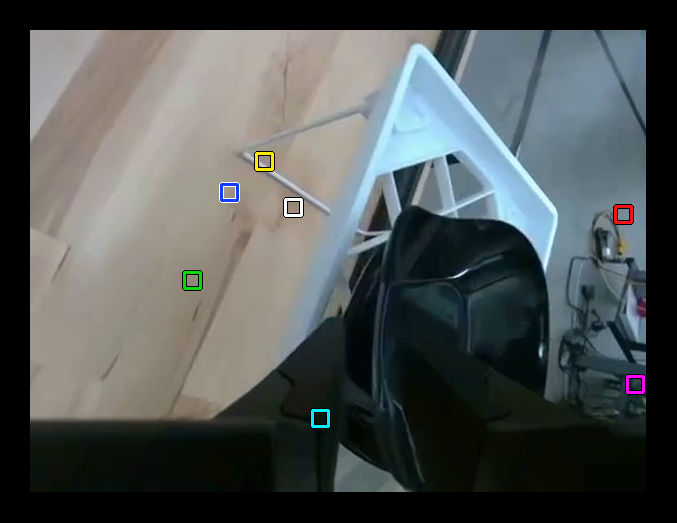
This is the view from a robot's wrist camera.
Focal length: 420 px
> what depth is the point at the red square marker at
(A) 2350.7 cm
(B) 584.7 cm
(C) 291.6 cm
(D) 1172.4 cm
(C) 291.6 cm
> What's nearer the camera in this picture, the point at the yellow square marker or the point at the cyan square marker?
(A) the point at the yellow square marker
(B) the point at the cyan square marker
(B) the point at the cyan square marker
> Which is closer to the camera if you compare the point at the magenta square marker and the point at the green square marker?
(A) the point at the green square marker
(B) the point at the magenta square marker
(A) the point at the green square marker
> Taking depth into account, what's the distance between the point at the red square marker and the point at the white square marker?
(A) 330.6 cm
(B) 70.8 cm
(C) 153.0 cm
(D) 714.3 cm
(A) 330.6 cm
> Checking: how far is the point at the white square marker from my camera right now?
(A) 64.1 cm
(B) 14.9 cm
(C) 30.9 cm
(C) 30.9 cm
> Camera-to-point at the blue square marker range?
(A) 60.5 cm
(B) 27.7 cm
(B) 27.7 cm
